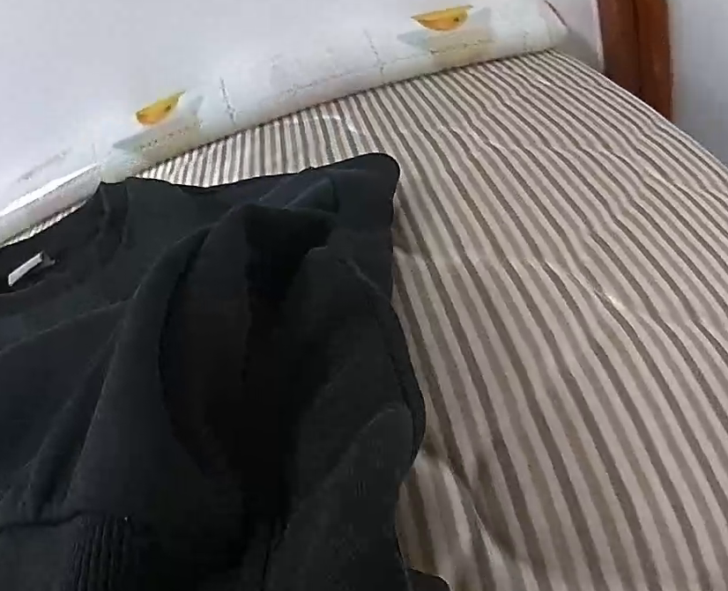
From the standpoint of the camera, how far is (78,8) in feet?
1.269

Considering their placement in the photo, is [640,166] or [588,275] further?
[640,166]

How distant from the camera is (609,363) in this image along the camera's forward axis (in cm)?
17.2

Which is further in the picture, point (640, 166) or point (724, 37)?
point (724, 37)

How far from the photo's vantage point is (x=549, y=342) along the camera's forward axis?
0.611ft

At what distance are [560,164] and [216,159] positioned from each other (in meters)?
0.245

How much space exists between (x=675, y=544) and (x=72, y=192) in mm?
484

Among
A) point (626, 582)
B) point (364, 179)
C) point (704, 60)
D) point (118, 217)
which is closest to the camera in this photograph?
point (626, 582)

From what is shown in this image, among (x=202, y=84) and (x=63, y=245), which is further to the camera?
(x=202, y=84)

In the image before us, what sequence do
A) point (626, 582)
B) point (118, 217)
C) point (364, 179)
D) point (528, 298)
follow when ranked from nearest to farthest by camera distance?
1. point (626, 582)
2. point (528, 298)
3. point (364, 179)
4. point (118, 217)

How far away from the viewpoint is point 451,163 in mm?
299

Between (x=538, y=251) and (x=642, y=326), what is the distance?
59 millimetres

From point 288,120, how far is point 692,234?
0.994 ft

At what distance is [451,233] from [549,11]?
0.989ft

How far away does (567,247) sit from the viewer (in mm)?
226

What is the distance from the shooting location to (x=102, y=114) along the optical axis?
44.5cm

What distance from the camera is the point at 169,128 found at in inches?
16.38

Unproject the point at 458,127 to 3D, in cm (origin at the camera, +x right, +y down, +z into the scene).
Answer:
(6.0, -10.8, 33.4)

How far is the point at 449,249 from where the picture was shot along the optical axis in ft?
0.787

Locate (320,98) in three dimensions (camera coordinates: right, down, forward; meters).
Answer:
(-0.032, -0.160, 0.419)

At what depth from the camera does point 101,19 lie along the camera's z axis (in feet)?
1.306

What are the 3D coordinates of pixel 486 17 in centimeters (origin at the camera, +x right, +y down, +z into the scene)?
(10.2, -23.4, 40.4)

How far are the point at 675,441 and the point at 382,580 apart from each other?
11.1 centimetres
